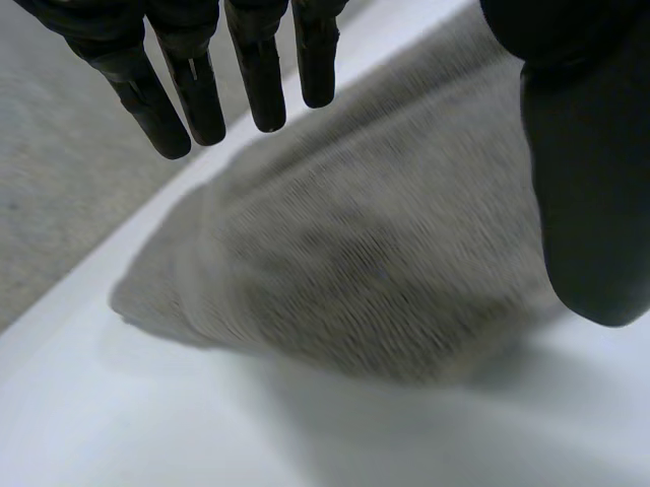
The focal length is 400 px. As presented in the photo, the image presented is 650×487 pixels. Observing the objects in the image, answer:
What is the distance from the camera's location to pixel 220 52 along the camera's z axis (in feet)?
1.961

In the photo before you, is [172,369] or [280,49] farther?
[280,49]

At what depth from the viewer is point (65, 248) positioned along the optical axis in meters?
0.515

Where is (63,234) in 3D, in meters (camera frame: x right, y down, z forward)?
(-0.339, -0.016, 0.511)

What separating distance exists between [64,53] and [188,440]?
0.509m

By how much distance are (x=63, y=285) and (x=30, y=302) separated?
5.5 centimetres

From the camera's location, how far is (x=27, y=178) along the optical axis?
1.573 feet

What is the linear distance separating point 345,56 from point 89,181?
387mm

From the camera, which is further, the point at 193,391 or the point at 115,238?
the point at 115,238

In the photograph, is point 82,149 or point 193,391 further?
point 82,149

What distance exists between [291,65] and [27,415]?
0.600 m

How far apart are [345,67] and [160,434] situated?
47.0 cm

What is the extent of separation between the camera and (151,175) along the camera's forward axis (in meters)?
0.566

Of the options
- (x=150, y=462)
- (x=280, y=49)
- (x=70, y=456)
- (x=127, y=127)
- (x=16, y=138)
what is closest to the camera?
(x=150, y=462)

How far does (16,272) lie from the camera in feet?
1.598

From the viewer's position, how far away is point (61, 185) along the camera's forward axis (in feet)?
1.645

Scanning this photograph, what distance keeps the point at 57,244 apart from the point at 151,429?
410 mm

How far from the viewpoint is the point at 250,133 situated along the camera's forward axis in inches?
20.87

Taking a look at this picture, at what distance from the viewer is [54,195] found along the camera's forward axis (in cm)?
49.9

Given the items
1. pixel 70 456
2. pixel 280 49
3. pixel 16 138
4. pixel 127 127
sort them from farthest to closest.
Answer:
pixel 280 49 > pixel 127 127 > pixel 16 138 > pixel 70 456

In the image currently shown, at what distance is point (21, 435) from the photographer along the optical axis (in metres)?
0.268

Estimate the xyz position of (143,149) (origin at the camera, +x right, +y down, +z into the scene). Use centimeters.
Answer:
(-25.5, -13.6, 55.4)

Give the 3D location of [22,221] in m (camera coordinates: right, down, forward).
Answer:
(-0.371, -0.031, 0.483)
